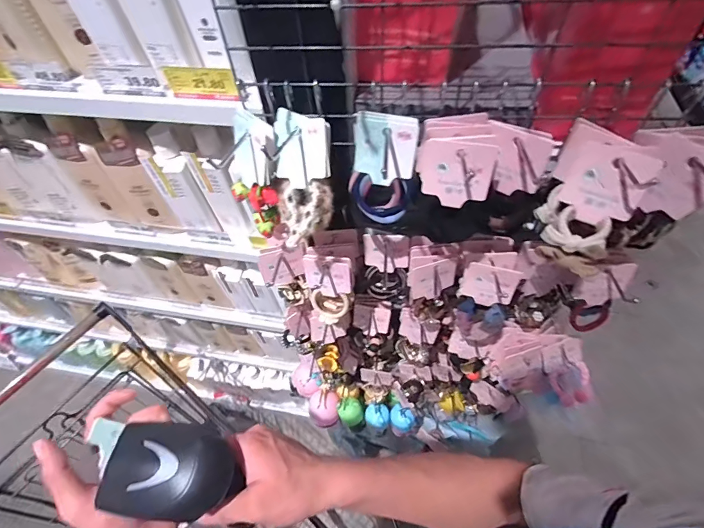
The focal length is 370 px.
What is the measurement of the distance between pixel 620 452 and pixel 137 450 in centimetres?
162.8

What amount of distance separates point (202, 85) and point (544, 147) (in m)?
0.389

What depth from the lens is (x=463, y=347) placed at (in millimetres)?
546

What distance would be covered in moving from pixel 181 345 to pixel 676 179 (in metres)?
1.275

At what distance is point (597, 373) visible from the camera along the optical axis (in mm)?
1721

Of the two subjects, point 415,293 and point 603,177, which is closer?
point 603,177

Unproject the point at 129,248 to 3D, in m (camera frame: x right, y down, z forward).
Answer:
(-0.489, -0.033, 0.820)

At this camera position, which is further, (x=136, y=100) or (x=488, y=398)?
(x=488, y=398)

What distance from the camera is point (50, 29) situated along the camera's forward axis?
46.1cm

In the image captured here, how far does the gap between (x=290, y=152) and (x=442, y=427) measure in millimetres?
805

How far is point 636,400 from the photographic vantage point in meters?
1.623

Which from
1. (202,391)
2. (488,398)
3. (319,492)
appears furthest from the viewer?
(202,391)

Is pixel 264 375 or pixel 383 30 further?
pixel 264 375

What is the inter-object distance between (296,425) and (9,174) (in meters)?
1.229

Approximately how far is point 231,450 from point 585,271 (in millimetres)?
340

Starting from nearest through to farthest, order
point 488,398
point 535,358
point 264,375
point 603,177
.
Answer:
point 603,177, point 535,358, point 488,398, point 264,375

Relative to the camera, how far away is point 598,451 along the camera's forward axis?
1.343 meters

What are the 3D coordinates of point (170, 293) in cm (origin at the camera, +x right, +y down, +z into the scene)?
(-46.2, 7.4, 95.0)

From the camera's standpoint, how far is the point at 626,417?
5.337 ft

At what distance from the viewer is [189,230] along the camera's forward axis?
0.703 metres

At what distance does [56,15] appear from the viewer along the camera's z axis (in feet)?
1.479

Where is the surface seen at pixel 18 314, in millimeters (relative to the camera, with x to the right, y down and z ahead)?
(-1133, 171, 1268)

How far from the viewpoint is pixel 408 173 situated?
1.150ft
